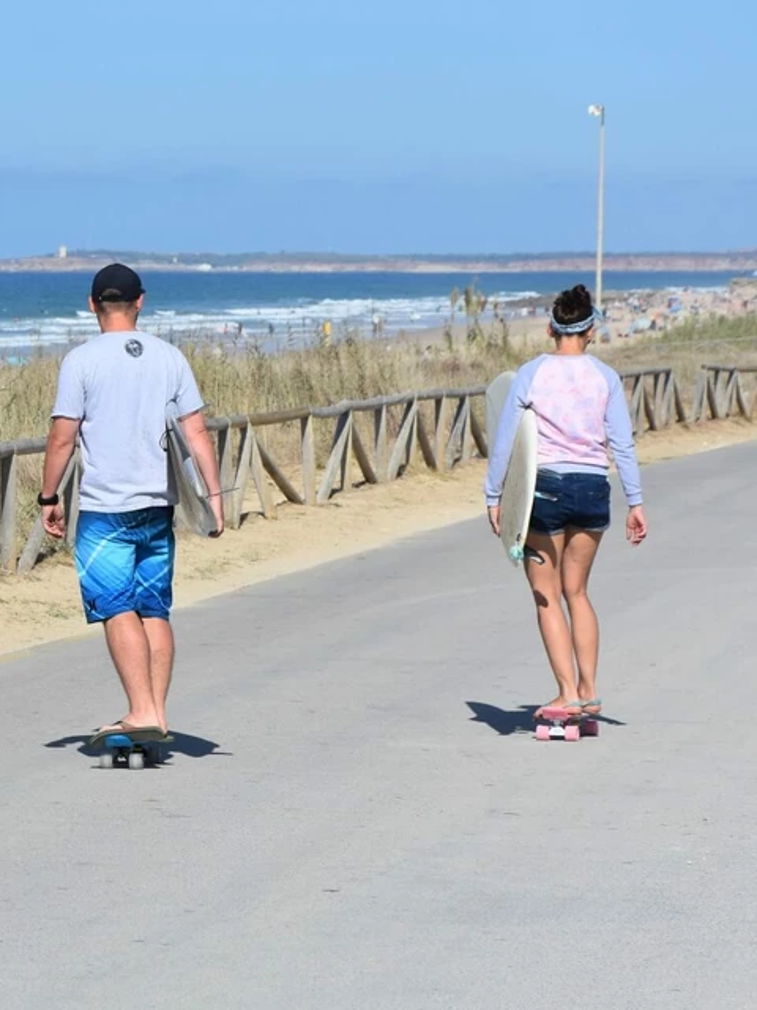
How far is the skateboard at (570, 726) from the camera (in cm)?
1625.0
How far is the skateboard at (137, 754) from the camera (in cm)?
1521.9
